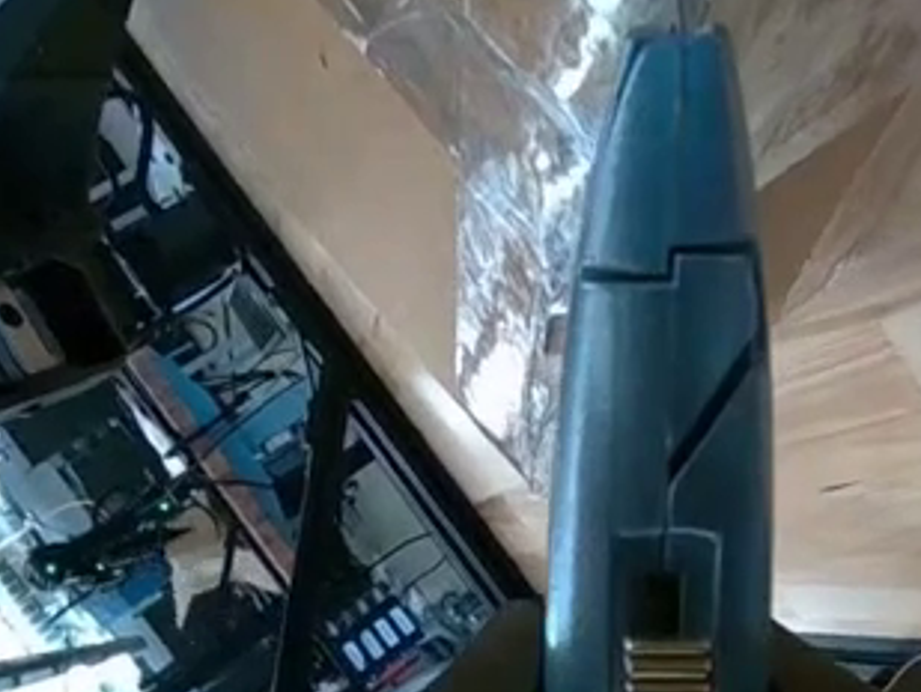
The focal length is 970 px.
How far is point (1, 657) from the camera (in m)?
3.55
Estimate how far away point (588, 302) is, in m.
0.08
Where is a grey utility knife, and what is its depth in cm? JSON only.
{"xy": [645, 398], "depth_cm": 7.5}
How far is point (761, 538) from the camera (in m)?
0.08
